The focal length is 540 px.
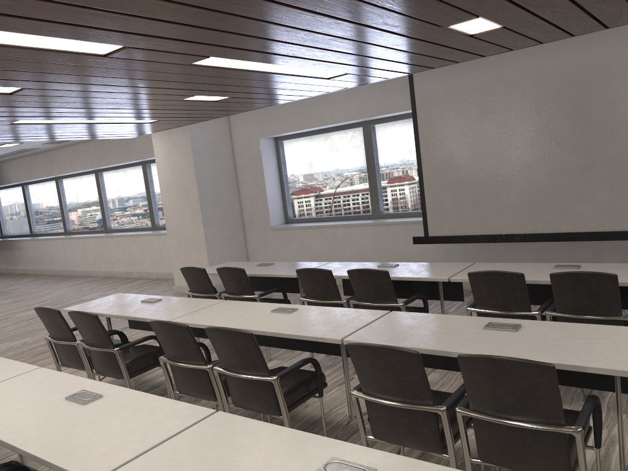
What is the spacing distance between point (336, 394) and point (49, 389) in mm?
2133

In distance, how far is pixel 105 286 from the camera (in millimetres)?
10608

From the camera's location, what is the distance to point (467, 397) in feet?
7.96

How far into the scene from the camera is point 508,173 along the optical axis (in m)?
5.73

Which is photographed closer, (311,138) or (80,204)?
(311,138)

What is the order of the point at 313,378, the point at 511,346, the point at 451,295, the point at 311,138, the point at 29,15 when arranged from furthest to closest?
the point at 311,138
the point at 451,295
the point at 313,378
the point at 511,346
the point at 29,15

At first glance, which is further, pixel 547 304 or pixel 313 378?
pixel 547 304

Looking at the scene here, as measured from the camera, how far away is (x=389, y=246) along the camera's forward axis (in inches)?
295

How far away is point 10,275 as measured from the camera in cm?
1421

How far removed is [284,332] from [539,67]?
12.8 ft

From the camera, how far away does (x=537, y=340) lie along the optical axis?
2654 mm

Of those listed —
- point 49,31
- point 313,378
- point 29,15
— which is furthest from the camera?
point 313,378

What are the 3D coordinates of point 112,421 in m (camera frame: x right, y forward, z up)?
(-0.86, 2.32, -0.79)

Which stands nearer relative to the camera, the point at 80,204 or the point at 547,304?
the point at 547,304

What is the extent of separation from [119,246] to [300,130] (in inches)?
211

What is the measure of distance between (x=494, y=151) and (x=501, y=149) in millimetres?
80

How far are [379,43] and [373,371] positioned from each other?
6.68ft

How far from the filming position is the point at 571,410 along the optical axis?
255cm

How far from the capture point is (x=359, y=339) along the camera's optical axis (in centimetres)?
300

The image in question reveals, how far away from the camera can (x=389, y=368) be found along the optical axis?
7.96 feet

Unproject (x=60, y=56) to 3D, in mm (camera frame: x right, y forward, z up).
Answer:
(-1300, 2787, 917)

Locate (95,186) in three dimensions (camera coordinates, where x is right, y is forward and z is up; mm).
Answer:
(-4913, 12256, 1104)

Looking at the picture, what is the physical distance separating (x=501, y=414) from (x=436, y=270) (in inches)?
94.4
